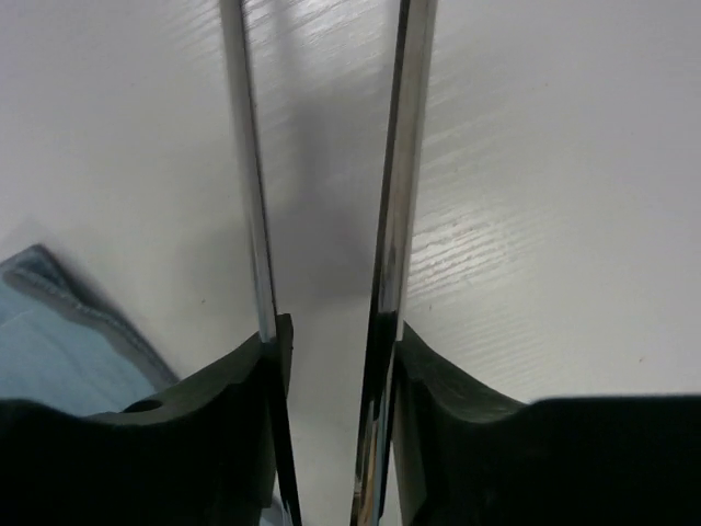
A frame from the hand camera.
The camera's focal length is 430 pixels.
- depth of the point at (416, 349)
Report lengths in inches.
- I'd estimate 4.2 inches.
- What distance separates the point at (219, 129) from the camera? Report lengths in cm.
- It's about 13.7 centimeters away.
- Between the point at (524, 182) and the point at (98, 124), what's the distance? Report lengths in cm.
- It's about 14.1 centimeters.
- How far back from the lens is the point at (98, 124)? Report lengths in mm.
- Roughly 134 millimeters.
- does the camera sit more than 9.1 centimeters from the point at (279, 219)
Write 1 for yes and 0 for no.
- 1
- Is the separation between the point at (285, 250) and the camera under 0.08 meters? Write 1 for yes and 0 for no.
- 0
